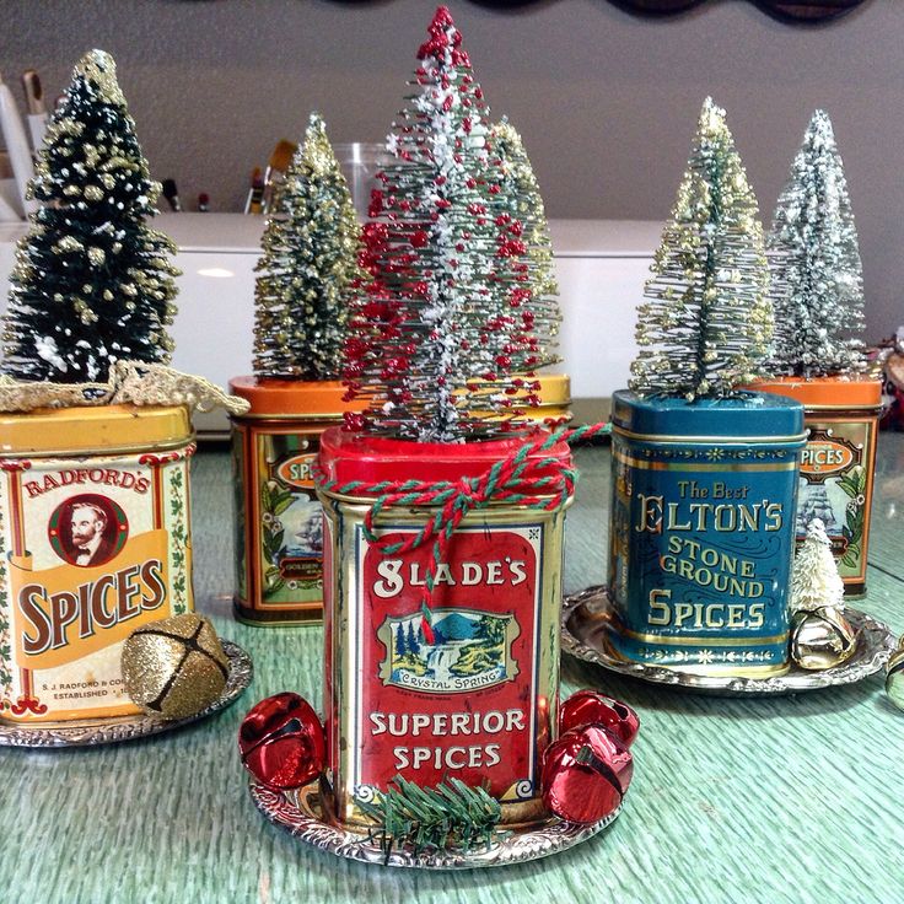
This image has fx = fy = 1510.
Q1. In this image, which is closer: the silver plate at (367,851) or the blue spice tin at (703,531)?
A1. silver plate

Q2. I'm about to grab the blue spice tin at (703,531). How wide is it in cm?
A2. 5.6

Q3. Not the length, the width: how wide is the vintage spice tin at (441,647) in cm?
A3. 5.7

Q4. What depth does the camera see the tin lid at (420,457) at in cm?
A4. 36.4

